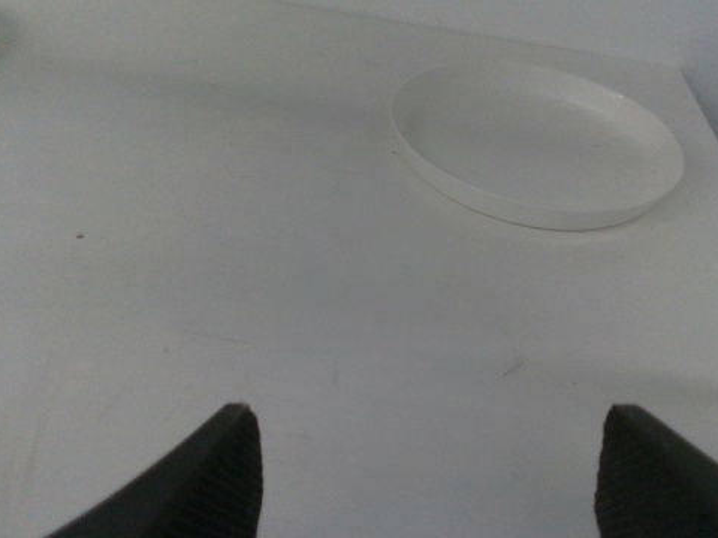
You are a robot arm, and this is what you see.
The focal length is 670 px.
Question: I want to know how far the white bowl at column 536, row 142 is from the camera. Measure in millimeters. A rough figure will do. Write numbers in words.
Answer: Four hundred forty-five millimetres.

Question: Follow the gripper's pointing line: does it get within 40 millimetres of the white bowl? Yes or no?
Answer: No.

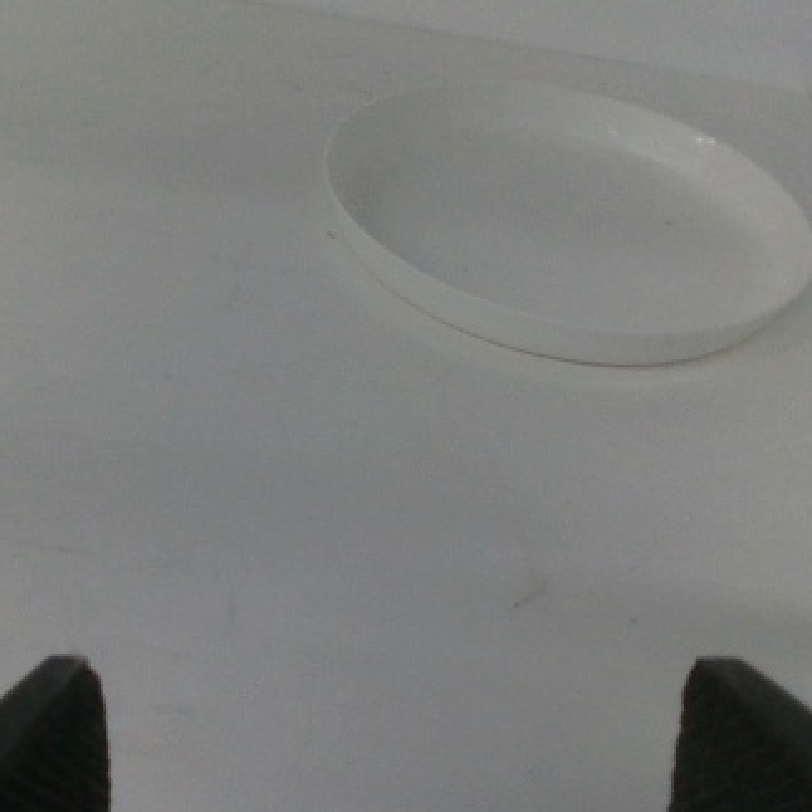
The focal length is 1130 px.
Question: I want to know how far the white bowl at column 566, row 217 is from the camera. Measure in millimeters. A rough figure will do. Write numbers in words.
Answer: Four hundred forty-five millimetres.

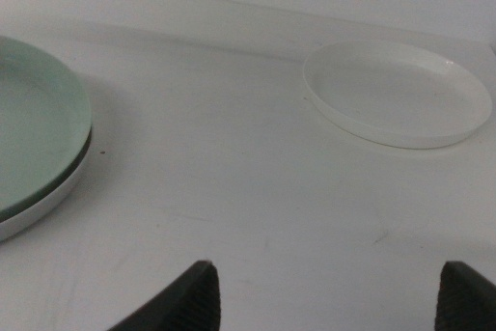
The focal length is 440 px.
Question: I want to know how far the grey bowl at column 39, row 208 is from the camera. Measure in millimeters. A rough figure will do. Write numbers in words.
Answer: Two hundred sixty millimetres.

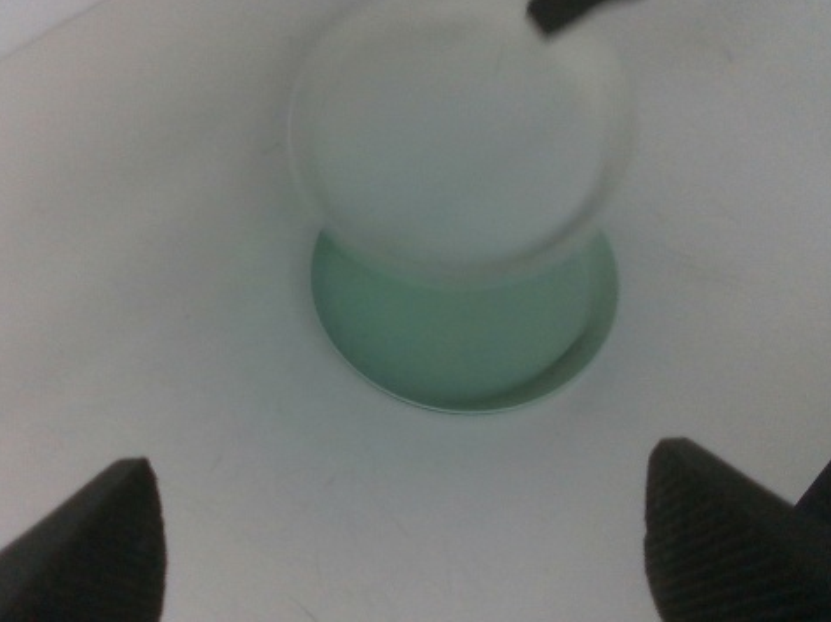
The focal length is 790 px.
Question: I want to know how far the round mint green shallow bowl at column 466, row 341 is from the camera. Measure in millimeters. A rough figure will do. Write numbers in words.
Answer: Four hundred seventy-five millimetres.

